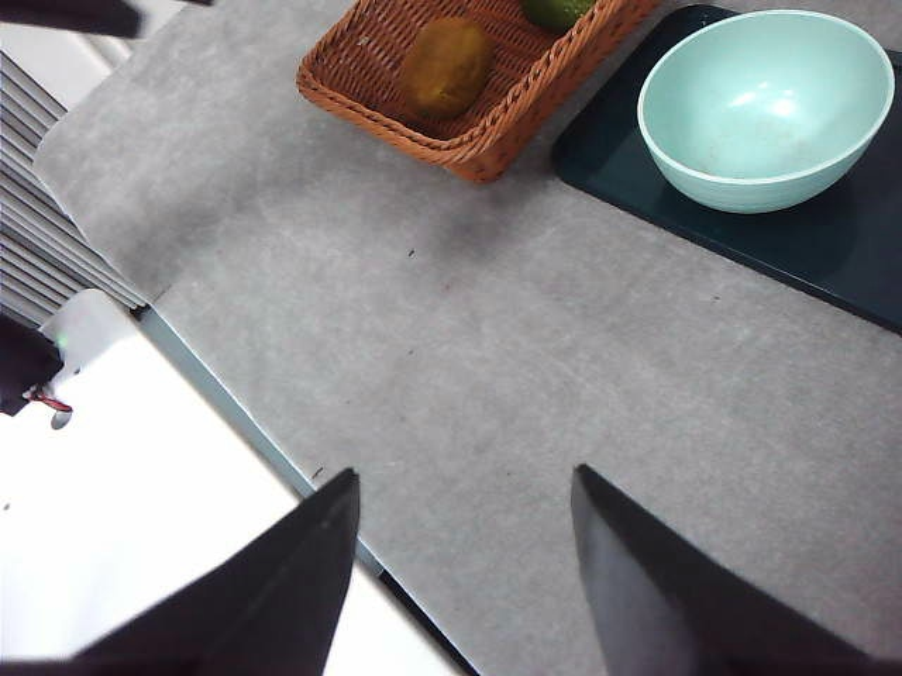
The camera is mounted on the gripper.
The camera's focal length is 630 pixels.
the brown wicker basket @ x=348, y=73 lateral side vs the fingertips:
left
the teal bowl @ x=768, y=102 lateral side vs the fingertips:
right
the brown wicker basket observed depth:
491 millimetres
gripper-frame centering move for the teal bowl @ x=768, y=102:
182 millimetres right, 65 millimetres up
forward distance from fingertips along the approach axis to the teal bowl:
301 millimetres
